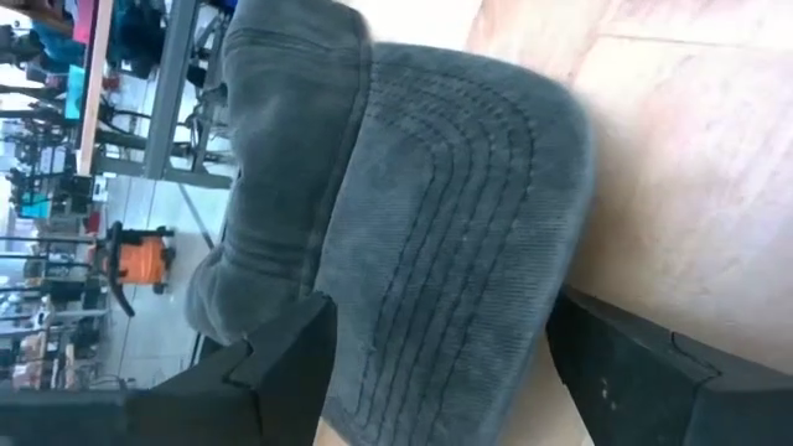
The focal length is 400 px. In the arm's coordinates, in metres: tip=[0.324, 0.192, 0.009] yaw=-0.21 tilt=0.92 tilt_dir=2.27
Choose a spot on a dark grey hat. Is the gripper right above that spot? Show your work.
Dark grey hat: pixel (421, 211)
Spot straight below the gripper: (436, 296)
Error right in the image ~ 0.000 m
Error up in the image ~ 0.024 m
Image right, in the arm's axes = (cos(yaw), sin(yaw)) = (cos(-0.21), sin(-0.21)) = (0.978, -0.208)
Image up, in the arm's axes = (-sin(yaw), cos(yaw)) = (0.208, 0.978)
Move = error right * image right + error up * image up = 0.000 * (0.978, -0.208) + 0.024 * (0.208, 0.978) = (0.005, 0.023) m
New position = tip + move = (0.324, 0.192) + (0.005, 0.023) = (0.329, 0.215) m
Distance to move = sqrt(0.005**2 + 0.023**2) = 0.024 m
Lined up (within 0.02 m)? 0.024 >= 0.02, so no
